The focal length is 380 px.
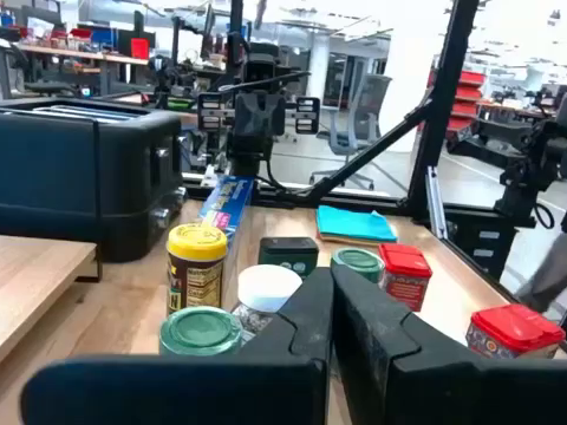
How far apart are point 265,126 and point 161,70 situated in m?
1.986

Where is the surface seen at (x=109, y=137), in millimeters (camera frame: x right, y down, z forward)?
(-196, -84, 434)

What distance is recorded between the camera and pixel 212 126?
22.84 inches

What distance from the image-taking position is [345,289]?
86 mm

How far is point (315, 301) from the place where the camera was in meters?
0.079

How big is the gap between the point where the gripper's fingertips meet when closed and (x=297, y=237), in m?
0.306

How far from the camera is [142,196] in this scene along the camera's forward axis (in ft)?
1.593

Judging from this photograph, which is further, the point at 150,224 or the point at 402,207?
the point at 402,207

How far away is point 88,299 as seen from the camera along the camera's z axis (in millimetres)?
409

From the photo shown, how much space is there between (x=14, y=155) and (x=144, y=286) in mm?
205

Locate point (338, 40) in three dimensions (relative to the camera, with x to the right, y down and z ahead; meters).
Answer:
(0.627, -1.962, 4.349)

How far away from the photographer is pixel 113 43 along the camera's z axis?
3945mm

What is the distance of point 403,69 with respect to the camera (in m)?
4.374

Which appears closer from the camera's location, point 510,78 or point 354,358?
point 354,358

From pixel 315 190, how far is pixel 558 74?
14.819 ft

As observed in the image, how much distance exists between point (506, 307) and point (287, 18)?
176.18 inches

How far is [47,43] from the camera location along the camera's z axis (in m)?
3.835

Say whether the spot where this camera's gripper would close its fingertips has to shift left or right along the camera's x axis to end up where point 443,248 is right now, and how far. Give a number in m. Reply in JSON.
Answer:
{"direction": "right", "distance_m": 0.272}

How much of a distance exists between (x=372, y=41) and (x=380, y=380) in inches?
188.70

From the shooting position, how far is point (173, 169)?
1.969 feet

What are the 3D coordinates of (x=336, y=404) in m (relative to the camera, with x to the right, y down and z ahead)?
(0.043, 0.157, 0.309)

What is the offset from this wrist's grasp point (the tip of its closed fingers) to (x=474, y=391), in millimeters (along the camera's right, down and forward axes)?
(5, -3, -73)

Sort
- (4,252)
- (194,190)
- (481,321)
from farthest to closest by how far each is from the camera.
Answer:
(194,190) → (4,252) → (481,321)

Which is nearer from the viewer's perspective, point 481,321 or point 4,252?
point 481,321

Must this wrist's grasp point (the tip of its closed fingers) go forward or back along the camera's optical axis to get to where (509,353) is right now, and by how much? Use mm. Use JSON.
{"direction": "forward", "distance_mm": 173}

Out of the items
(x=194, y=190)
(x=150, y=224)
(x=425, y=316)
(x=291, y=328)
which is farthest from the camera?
(x=194, y=190)

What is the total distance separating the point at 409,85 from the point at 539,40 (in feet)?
4.487
